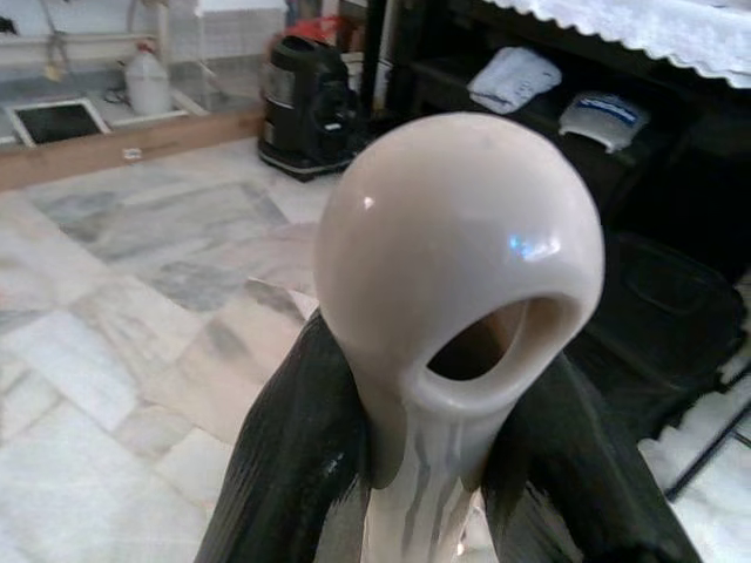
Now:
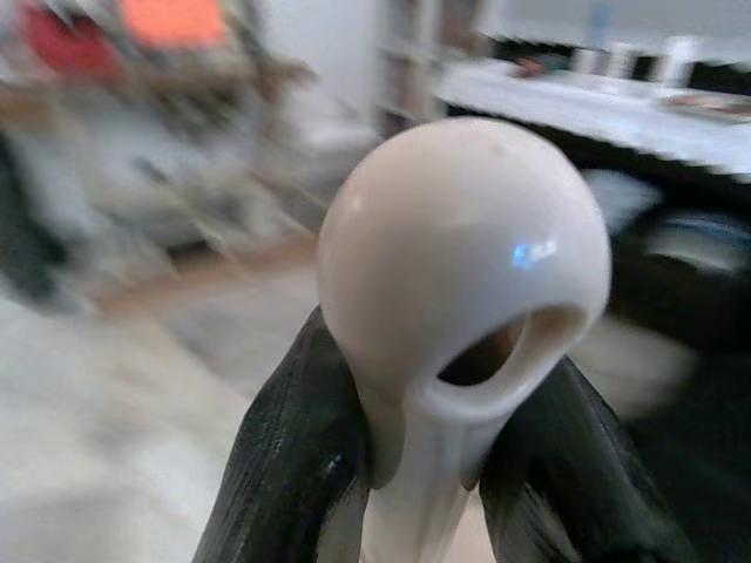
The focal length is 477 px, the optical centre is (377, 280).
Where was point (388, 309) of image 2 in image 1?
moved
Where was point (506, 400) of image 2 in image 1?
on the gripper
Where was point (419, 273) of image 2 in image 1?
moved
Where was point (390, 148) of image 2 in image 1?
on the gripper
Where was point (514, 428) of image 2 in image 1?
on the gripper
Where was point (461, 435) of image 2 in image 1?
on the gripper
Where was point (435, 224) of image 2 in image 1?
moved
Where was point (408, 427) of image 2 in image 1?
on the gripper
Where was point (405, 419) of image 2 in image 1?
on the gripper
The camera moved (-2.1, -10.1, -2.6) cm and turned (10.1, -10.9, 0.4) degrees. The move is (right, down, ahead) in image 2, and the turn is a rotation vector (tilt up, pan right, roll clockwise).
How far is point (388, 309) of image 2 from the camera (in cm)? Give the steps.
Match in image 1: it moved, so can't triangulate
Depth ≈ 5.8 cm
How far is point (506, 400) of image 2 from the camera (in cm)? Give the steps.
Match in image 1: it moves with the camera, so can't triangulate
Depth ≈ 6.0 cm
